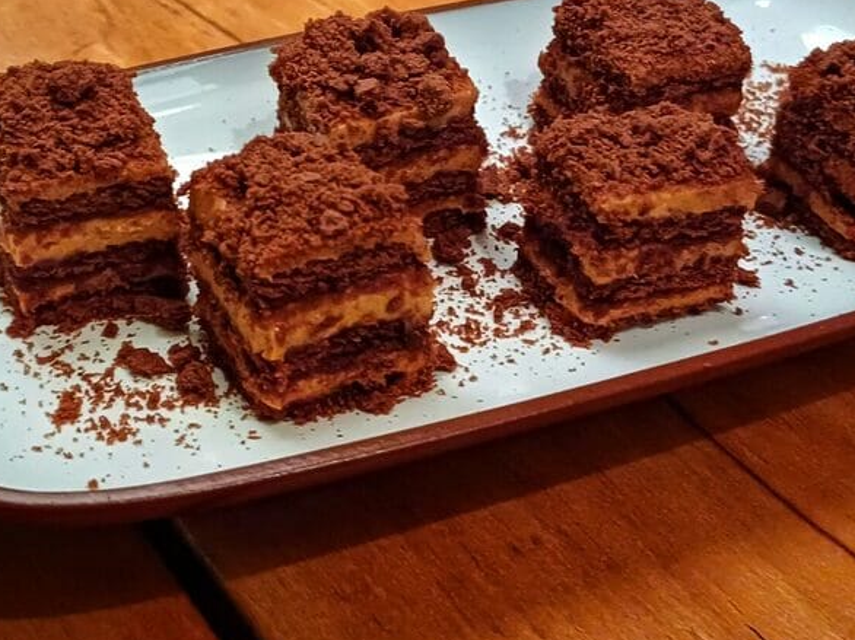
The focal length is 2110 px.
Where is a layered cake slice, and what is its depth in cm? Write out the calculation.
Location: (312, 279)
Edges: (244, 147), (378, 410)
Size in the image = sqrt((378 - 244)^2 + (410 - 147)^2) = 295 px
Actual size: about 5.9 cm
Distance from the camera = focal length * actual size / size in the image = 2110 * 5.9 / 295 = 42.2 cm
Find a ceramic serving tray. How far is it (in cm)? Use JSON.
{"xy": [499, 381], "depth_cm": 43.7}
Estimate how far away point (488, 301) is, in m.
0.462
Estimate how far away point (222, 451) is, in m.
0.412
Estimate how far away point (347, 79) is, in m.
0.462
